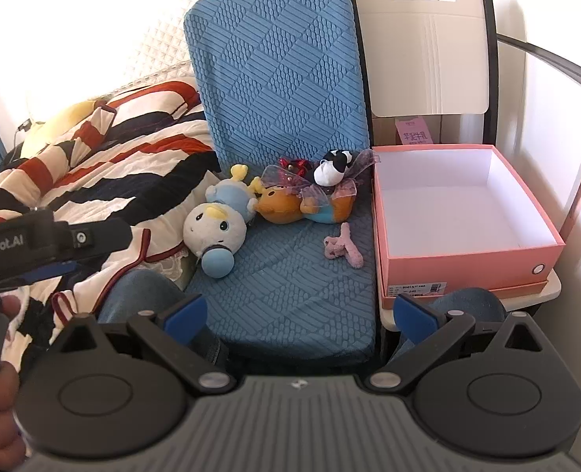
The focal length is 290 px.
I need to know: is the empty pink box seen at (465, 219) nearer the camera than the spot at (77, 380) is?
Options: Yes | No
No
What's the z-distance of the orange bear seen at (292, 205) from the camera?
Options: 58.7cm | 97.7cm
58.7cm
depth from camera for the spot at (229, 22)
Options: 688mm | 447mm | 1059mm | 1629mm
447mm
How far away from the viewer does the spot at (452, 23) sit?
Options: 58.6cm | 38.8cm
38.8cm
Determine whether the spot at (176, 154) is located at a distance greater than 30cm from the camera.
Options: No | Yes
Yes
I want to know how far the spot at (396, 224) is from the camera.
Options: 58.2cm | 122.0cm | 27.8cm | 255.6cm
58.2cm
